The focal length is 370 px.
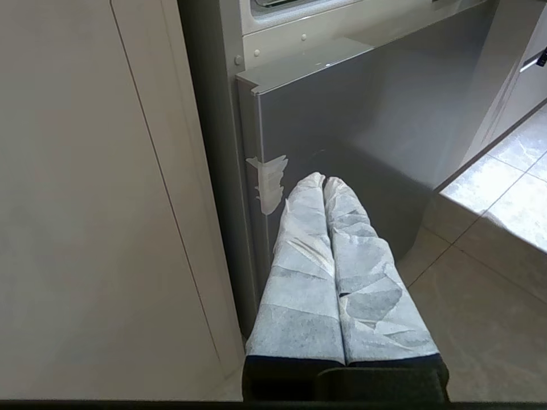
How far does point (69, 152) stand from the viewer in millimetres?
390

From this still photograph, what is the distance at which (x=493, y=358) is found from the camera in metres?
0.98

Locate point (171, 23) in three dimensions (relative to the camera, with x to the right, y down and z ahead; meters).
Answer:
(-0.103, -0.185, 0.382)

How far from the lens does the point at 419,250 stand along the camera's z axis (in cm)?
124.6

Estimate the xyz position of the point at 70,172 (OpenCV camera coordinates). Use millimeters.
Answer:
(-216, -35, 403)

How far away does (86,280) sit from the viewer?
497 millimetres

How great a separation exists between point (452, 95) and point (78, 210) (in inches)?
29.53

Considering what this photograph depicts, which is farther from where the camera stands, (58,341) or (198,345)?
(198,345)

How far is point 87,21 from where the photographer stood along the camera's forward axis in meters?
0.33

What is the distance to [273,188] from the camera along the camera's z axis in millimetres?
522

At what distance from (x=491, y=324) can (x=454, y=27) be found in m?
0.84

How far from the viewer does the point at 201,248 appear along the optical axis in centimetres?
61.6

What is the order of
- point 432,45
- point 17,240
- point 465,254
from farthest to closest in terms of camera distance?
point 465,254
point 432,45
point 17,240

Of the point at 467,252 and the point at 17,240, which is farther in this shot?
the point at 467,252

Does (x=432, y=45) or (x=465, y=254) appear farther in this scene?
(x=465, y=254)

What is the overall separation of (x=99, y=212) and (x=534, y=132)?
1.97m

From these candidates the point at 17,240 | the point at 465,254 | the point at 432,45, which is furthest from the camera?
the point at 465,254

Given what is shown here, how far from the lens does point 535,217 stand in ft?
4.41

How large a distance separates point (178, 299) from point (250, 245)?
0.528 feet

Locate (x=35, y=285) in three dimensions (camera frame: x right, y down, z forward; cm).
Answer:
(-28.1, 9.5, 44.7)

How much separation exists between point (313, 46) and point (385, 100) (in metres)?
0.18

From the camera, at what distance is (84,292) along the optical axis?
505 millimetres

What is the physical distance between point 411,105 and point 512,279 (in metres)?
0.82
